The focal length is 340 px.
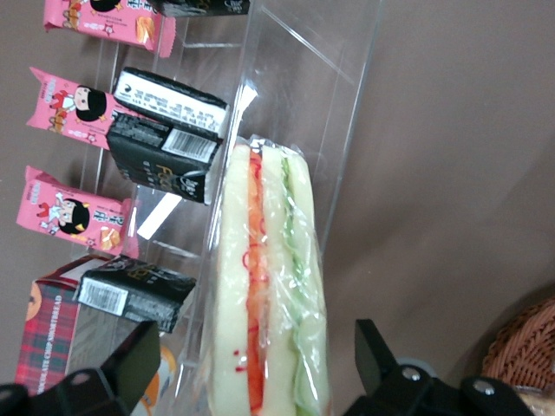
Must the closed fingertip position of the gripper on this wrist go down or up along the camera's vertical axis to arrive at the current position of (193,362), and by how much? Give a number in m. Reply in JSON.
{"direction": "down", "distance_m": 0.054}

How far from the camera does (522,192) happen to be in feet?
1.156

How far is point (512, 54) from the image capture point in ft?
1.102

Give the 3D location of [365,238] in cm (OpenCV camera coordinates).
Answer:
(9.2, 3.3, 36.6)

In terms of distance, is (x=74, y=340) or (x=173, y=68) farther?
(x=173, y=68)

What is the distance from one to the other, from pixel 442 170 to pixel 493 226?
8.4cm

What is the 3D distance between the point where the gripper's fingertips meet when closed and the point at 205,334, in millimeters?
64

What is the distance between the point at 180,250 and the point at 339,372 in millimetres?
230

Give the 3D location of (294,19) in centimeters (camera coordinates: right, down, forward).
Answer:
(1.3, -19.4, 34.0)

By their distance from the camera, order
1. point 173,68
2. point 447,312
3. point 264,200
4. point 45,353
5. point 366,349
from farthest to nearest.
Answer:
point 447,312
point 173,68
point 45,353
point 264,200
point 366,349

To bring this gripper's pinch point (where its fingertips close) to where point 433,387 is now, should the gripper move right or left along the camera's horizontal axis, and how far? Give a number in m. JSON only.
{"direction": "right", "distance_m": 0.052}

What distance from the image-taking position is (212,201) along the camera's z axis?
0.259 m

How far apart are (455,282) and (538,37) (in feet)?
0.868

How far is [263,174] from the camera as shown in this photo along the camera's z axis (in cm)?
18.7

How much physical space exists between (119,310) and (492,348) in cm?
37.7

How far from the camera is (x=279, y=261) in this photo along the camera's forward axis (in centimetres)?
15.5

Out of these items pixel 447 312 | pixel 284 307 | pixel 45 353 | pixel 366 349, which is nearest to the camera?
pixel 366 349

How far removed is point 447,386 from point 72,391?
0.347 ft

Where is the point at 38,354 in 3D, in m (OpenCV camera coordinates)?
(-0.200, 0.121, 0.273)

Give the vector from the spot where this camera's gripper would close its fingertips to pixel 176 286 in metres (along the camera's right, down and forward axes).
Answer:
(-0.070, 0.006, 0.097)

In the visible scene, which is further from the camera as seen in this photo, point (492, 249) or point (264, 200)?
point (492, 249)

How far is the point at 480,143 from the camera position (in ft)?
1.142

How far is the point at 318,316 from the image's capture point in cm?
14.3

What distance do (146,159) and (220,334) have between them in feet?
0.462

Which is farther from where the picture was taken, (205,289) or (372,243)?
(372,243)

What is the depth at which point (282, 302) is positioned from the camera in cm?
14.1

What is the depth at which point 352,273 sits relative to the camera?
14.61 inches
